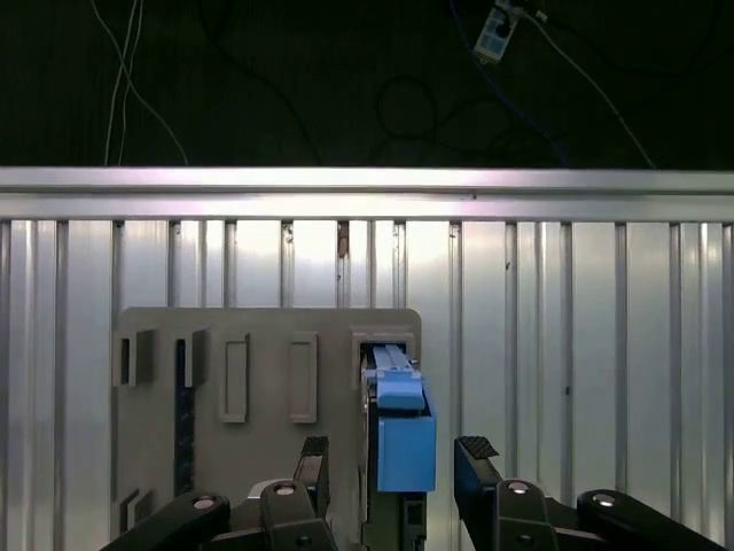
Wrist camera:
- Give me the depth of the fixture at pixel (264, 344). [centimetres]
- The camera is 30.9 centimetres from the fixture at pixel (264, 344).
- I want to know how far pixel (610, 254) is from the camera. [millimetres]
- It's 323 millimetres away.
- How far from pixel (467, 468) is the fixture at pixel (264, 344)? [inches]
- ~7.9 inches
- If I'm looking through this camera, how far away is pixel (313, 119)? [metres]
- Maybe 1.149 metres.
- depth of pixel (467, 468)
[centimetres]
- Looks like 13.5 centimetres.
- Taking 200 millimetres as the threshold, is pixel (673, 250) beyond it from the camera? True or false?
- True
